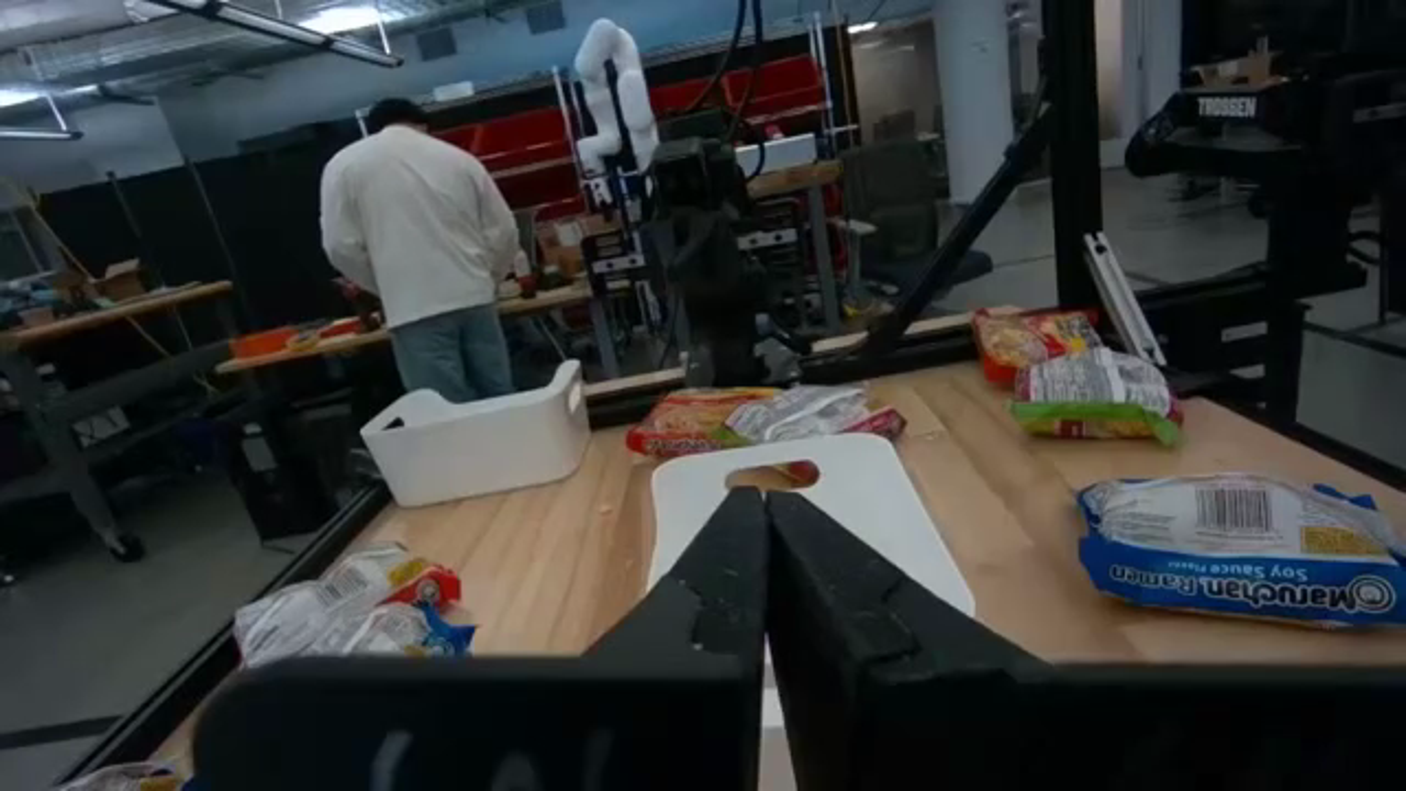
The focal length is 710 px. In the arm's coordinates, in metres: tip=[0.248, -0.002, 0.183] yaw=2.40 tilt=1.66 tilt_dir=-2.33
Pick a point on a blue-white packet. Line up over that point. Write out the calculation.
Blue-white packet: pixel (1237, 546)
Going straight down, the gripper lands: below the picture
Gap right in the picture ≈ 0.216 m
Gap up in the picture ≈ 0.205 m
Picture right, in the arm's axes = (cos(yaw), sin(yaw)) = (cos(2.40), sin(2.40)) = (-0.737, 0.675)
Picture up, in the arm's axes = (-sin(yaw), cos(yaw)) = (-0.675, -0.737)
Move = gap right × picture right + gap up × picture up = 0.216 × (-0.737, 0.675) + 0.205 × (-0.675, -0.737) = (-0.298, -0.005) m
Target = tip + move = (0.248, -0.002) + (-0.298, -0.005) = (-0.050, -0.007) m
Length of the move = √((-0.298)² + (-0.005)²) = 0.298 m
Lined up already (within 0.02 m)? 0.298 ≥ 0.02, so no
